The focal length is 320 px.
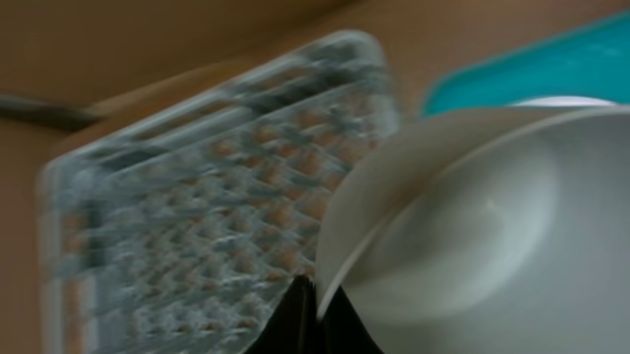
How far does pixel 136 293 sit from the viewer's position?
449mm

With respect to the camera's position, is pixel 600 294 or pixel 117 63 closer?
pixel 600 294

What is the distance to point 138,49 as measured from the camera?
1.258 feet

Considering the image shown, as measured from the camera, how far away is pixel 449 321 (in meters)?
0.138

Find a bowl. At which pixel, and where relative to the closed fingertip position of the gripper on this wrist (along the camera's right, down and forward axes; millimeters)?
(472, 236), offset (69, -8, 43)

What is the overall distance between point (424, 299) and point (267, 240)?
271 millimetres

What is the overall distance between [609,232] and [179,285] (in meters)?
0.447

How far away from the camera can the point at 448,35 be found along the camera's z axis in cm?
34.4

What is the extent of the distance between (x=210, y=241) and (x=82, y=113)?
1.281ft

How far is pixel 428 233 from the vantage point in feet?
0.456

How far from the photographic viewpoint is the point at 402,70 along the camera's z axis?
1.181 feet

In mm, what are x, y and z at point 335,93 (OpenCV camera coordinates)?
(21, -94, 357)

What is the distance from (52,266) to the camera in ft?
1.421

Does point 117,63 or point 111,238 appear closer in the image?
point 117,63

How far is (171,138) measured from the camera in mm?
405

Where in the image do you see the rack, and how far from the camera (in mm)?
(197, 216), 422 mm

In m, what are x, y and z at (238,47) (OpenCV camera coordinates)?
(-0.102, -0.172, 0.420)

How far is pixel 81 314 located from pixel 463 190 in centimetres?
53.9

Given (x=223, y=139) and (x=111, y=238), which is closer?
(x=223, y=139)
